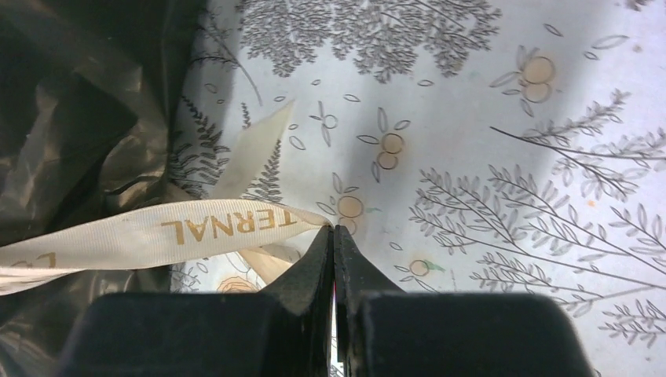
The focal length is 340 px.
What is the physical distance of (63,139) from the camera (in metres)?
0.128

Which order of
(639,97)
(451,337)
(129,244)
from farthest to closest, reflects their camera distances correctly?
(129,244)
(639,97)
(451,337)

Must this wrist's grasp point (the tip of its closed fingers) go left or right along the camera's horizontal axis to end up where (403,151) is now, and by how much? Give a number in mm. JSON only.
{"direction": "right", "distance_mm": 30}

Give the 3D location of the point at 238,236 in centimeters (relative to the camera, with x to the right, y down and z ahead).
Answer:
(-4.2, 1.9, 14.5)

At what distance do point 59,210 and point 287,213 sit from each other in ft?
0.313

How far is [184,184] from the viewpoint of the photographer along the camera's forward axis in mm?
205

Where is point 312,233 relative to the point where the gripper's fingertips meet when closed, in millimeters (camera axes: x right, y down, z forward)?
(-12, 3, 25)

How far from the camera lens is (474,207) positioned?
142mm

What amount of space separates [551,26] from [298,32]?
10.3 cm

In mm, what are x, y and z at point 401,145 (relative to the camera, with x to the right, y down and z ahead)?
(29, -21, 150)

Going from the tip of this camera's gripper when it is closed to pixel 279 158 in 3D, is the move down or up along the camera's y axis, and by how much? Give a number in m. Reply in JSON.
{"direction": "up", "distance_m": 0.036}

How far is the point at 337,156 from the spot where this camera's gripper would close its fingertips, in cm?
3.8

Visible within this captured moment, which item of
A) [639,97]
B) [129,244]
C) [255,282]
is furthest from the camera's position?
[255,282]

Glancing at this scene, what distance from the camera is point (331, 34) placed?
0.152 metres

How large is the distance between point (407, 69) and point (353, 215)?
7.0cm

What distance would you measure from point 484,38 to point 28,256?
0.192 metres

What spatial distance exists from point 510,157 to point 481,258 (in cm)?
4.4

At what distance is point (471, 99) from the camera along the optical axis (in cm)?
13.5

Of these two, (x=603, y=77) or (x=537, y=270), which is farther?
(x=537, y=270)

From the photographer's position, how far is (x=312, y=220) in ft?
0.501

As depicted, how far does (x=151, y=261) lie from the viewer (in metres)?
0.137

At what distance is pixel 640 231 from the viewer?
0.399 feet

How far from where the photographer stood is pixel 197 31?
17.9 centimetres

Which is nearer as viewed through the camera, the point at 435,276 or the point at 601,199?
the point at 601,199

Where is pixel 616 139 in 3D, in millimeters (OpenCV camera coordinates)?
(100, -19, 119)

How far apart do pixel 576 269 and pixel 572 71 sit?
0.246 feet
